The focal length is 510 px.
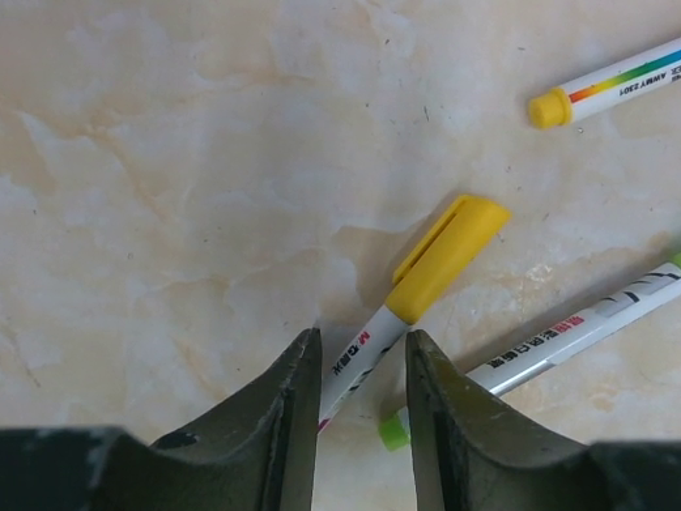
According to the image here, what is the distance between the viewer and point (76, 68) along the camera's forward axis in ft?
0.464

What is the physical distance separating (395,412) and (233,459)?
0.334ft

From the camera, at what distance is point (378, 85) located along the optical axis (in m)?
0.143

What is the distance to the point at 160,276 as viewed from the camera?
149 millimetres

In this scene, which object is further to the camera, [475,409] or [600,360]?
[600,360]

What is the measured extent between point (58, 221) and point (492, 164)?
12.4 centimetres

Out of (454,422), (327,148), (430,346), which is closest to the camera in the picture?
(454,422)

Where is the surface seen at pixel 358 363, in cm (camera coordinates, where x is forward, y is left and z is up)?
(15.1, -0.6, -3.2)

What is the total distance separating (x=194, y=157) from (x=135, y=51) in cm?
3.1

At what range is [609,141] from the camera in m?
0.146

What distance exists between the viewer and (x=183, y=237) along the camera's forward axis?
14.8cm

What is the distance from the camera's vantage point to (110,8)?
140 millimetres

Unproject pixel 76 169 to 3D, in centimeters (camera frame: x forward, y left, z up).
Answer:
(14.5, 7.3, 2.4)

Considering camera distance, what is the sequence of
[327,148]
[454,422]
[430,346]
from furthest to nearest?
[327,148]
[430,346]
[454,422]

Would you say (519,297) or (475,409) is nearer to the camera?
(475,409)

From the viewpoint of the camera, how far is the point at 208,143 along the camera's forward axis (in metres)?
0.145

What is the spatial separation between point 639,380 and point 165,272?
5.90 inches

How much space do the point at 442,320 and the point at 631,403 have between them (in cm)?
6.9

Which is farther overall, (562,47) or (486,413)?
(562,47)

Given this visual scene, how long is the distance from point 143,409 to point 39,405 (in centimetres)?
3.0

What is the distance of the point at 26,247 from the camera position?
147 mm

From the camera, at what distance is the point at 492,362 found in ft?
0.486

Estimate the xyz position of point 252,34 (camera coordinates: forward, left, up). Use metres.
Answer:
(0.141, 0.024, 0.060)
